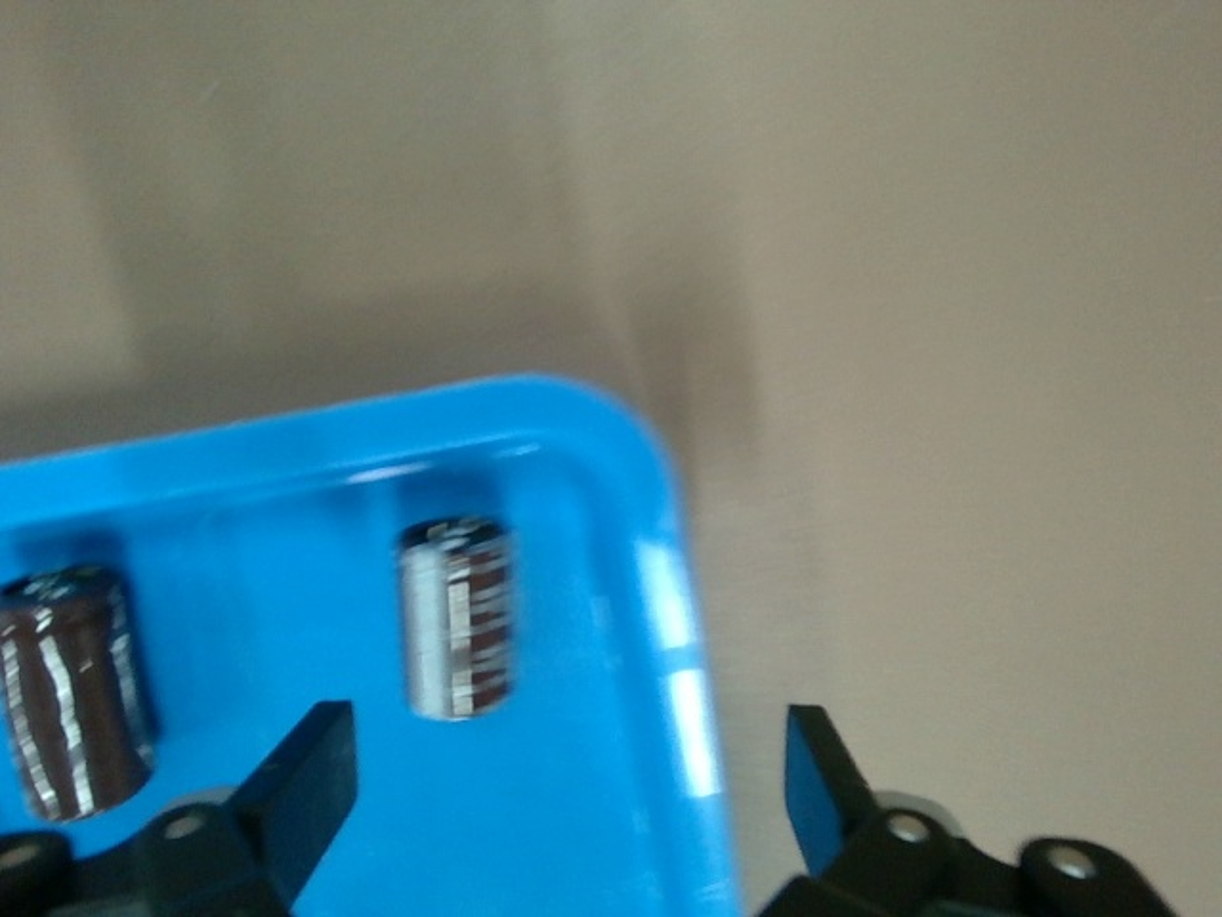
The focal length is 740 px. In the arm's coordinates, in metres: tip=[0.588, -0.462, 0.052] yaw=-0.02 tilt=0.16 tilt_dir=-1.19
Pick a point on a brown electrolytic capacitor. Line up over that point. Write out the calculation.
Brown electrolytic capacitor: at (79, 725)
Going straight down, the gripper lands at: (569, 636)
Gap right in the image ≈ -0.129 m
Gap up in the image ≈ -0.010 m
Image right, in the arm's axes = (cos(yaw), sin(yaw)) = (cos(-0.02), sin(-0.02)) = (1.000, -0.020)
Image up, in the arm's axes = (-sin(yaw), cos(yaw)) = (0.020, 1.000)
Move = gap right × image right + gap up × image up = -0.129 × (1.000, -0.020) + (-0.010) × (0.020, 1.000) = (-0.129, -0.007) m
Goal = tip + move = (0.588, -0.462) + (-0.129, -0.007) = (0.459, -0.469) m
Length of the move = √((-0.129)² + (-0.007)²) = 0.129 m
Lined up to begin with (within 0.02 m)? 0.129 ≥ 0.02, so no
